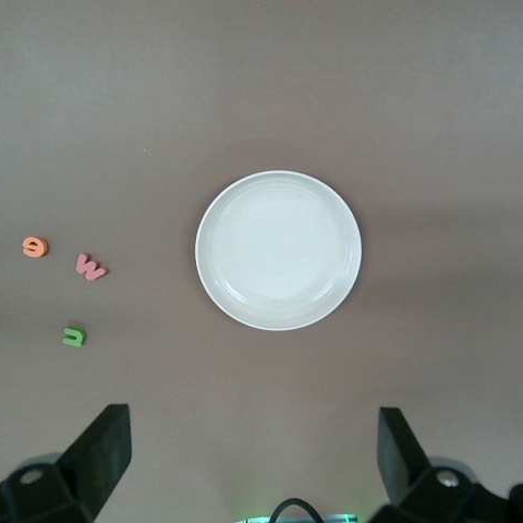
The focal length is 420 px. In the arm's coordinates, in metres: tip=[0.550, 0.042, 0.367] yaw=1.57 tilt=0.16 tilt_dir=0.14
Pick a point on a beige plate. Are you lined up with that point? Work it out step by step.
Beige plate: at (278, 250)
Spot straight below the gripper: (267, 232)
Offset right in the image ≈ 0.014 m
Offset up in the image ≈ -0.023 m
Image right, in the arm's axes = (cos(yaw), sin(yaw)) = (cos(1.57), sin(1.57)) = (0.001, 1.000)
Image up, in the arm's axes = (-sin(yaw), cos(yaw)) = (-1.000, 0.001)
Move = offset right × image right + offset up × image up = 0.014 × (0.001, 1.000) + (-0.023) × (-1.000, 0.001) = (0.023, 0.014) m
Goal = tip + move = (0.550, 0.042) + (0.023, 0.014) = (0.573, 0.056) m
Length of the move = √(0.023² + 0.014²) = 0.027 m
Lined up (within 0.02 m)? 0.027 ≥ 0.02, so no
